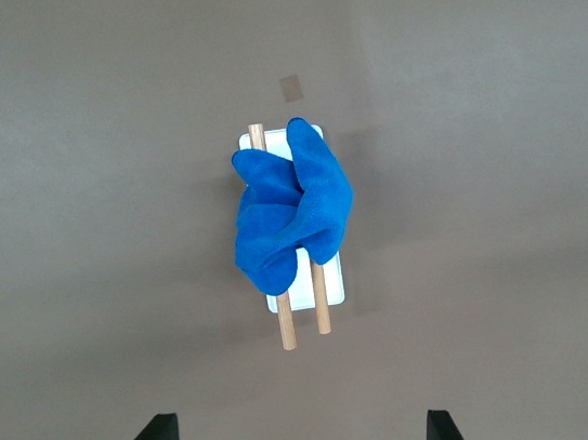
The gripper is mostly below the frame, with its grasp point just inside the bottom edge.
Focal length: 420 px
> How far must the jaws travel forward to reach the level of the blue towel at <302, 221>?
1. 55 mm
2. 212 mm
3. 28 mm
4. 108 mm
2. 212 mm
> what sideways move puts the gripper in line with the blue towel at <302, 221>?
left 15 mm
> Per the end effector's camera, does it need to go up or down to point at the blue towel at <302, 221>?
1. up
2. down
1. up
